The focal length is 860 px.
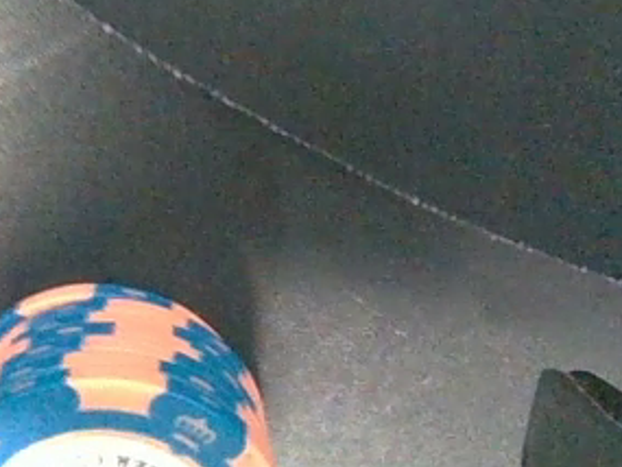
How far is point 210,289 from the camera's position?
0.365ft

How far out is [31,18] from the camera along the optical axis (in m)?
0.094

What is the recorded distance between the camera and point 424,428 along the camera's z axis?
4.84 inches

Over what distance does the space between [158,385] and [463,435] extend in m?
0.049

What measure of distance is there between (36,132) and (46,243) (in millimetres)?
15

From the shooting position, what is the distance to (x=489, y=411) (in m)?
0.122

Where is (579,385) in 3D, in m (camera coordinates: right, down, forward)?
(0.026, 0.015, 0.092)

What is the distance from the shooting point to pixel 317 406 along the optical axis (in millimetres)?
120

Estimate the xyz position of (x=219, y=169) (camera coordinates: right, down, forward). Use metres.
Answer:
(-0.011, -0.008, 0.104)

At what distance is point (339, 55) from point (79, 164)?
34 mm

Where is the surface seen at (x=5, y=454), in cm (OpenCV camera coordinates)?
(-3.2, 2.3, 8.9)

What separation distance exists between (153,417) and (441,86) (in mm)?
49

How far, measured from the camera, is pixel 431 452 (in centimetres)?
12.5

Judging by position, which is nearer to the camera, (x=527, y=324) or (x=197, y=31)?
(x=197, y=31)

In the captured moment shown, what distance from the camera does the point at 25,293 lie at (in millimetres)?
109

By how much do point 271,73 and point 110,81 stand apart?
0.019 m

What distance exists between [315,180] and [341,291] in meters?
0.016

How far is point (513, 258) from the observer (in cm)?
11.3

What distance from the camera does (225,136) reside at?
103 millimetres
